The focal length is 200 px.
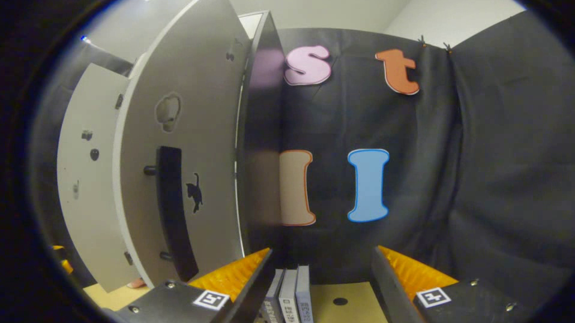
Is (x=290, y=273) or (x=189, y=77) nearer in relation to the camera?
(x=189, y=77)

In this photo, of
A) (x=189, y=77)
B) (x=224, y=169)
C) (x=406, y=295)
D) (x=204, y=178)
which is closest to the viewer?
(x=406, y=295)

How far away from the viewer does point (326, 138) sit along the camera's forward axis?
2.231ft

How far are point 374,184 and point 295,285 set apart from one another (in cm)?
48.6

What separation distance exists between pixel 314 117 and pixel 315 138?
9.0cm

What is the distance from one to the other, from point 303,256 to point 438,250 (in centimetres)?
64.4

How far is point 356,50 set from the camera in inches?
26.18

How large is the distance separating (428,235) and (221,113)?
90.4cm

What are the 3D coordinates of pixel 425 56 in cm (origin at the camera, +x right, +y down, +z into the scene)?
(61.0, -59.0, 60.4)

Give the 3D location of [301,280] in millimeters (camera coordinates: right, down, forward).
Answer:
(21, 371, 439)

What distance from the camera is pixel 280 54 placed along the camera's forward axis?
0.619 meters

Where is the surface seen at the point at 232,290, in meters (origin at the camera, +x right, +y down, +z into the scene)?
(-0.035, 0.078, 0.080)

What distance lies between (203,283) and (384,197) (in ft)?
2.319

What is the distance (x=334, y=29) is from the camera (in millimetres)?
681

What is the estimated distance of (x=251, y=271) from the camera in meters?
0.107

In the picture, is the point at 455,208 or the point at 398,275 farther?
the point at 455,208

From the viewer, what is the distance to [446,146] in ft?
1.903

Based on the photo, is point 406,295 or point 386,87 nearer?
point 406,295

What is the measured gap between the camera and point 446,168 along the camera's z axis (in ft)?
1.952

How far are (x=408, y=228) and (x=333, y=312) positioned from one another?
501mm

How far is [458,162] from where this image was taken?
57.6 cm

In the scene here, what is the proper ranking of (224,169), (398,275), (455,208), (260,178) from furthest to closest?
(455,208) → (260,178) → (224,169) → (398,275)

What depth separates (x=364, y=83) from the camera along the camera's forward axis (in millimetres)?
659
